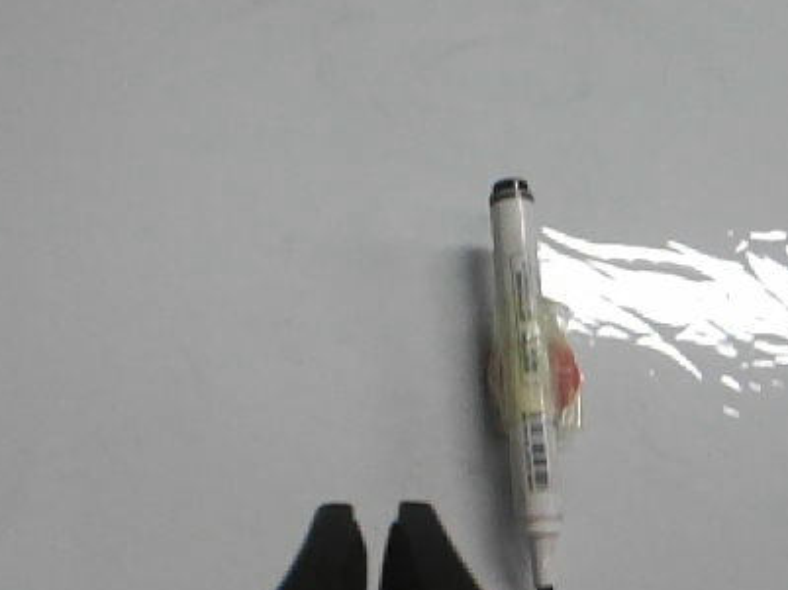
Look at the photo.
need to line the fingers up with the marker, which way, left or right?
1) left
2) right
Answer:
2)
Determine the axial distance between the fingertips and the marker.
1) 0.401 metres
2) 0.115 metres
3) 0.264 metres
4) 0.175 metres
Answer:
4)
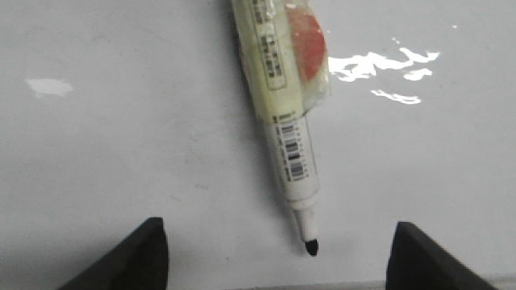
Determine the axial distance between the fingertips and the marker.
1) 0.037 metres
2) 0.059 metres
Answer:
1)
